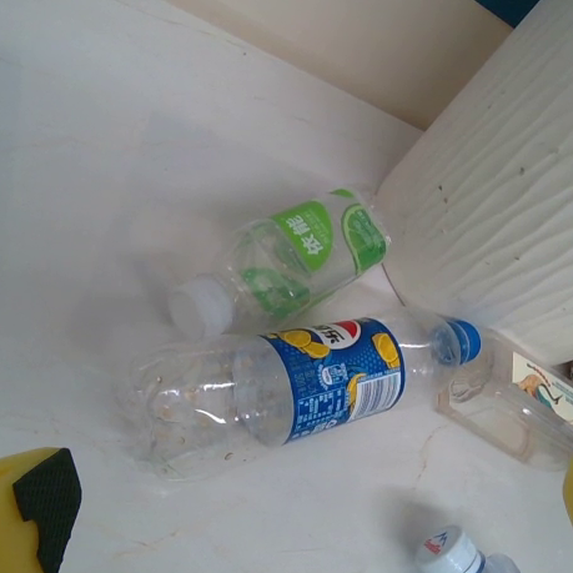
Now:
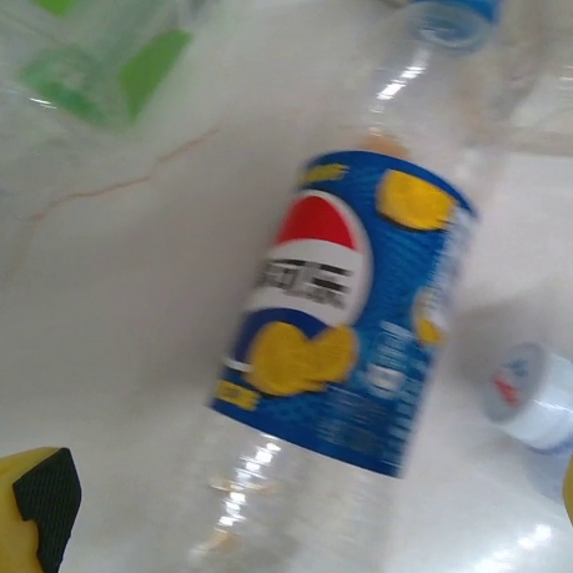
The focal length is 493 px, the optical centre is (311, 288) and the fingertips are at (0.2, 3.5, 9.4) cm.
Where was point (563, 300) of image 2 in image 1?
[469, 521]
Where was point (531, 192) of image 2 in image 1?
[463, 453]
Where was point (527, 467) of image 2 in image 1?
out of view
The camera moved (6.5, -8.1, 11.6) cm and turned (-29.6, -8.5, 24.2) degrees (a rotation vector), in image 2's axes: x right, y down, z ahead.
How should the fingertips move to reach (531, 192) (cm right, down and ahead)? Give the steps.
Same point in image 1: (463, 453)
Lens distortion: small
Corrected for the turn = (463, 453) rotated by (29.6, 8.5, -24.2) degrees = (550, 102)
Disparity in y = 102 - 192 = -90 px
Pixels from centre = 102 - 288 = -186 px
Depth = (focal length * move down - pixels from centre * move ahead) / disparity = (493 * (-8.1) - (-186) * 11.6) / (-90) = (-3993.3 - (-2157.6)) / (-90) = -1835.7 / (-90) = 20.4 cm
Right of the camera = (x - centre x) * depth / focal length = (531 - 311) * 20.4 / 493 = 9.1 cm
Down from the camera = (y - centre y) * depth / focal length = (192 - 288) * 20.4 / 493 = -4.0 cm
Offset = (right, down, depth) - fingertips = (9.1, -4.0, 20.4) - (0.2, 3.5, 9.4) = (8.9, -7.5, 11.0) cm
Is that point where the fingertips would close? no
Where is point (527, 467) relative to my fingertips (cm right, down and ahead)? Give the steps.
Same point in image 1: out of view, so can't triangulate
Depth by eye ~ 18.6 cm
Right of the camera = (x - centre x) * depth / focal length = (527 - 311) * 18.6 / 493 = 8.1 cm
Down from the camera = (y - centre y) * depth / focal length = (467 - 288) * 18.6 / 493 = 6.8 cm
Offset = (right, down, depth) - fingertips = (8.1, 6.8, 18.6) - (0.2, 3.5, 9.4) = (7.9, 3.3, 9.2) cm
Is that point where the fingertips would close? no
